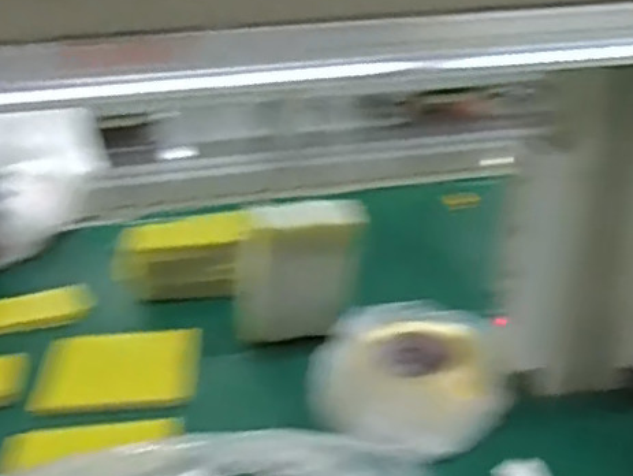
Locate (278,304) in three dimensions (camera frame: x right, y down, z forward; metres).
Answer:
(-0.044, 0.077, 0.885)

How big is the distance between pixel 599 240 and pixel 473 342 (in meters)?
0.150

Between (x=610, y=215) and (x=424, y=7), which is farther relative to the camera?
(x=610, y=215)

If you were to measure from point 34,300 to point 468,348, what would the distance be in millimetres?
539

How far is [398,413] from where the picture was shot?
686 mm

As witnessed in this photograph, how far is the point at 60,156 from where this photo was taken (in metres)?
1.233

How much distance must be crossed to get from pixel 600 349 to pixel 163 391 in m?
0.464

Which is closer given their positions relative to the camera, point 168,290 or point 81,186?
point 168,290

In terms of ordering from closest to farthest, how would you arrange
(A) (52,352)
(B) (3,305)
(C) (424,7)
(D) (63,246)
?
(C) (424,7) → (A) (52,352) → (B) (3,305) → (D) (63,246)

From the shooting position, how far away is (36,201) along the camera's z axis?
1.120 m

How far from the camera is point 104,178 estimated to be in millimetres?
1206

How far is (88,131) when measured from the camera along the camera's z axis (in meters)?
1.242

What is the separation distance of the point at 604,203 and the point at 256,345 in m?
0.417

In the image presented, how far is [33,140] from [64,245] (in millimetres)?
194

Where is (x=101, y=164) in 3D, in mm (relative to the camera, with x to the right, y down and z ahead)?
(-352, -118, 1274)

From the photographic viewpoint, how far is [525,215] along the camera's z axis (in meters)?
0.734

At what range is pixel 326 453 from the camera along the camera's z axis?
1.988 ft

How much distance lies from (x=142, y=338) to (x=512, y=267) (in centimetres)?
40.7

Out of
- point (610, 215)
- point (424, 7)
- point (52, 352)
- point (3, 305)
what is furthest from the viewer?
point (3, 305)

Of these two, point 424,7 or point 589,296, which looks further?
point 589,296

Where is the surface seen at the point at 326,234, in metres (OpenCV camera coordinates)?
(0.010, -0.003, 0.868)

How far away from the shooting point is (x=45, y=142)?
121.6 centimetres

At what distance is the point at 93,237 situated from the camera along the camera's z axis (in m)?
1.139
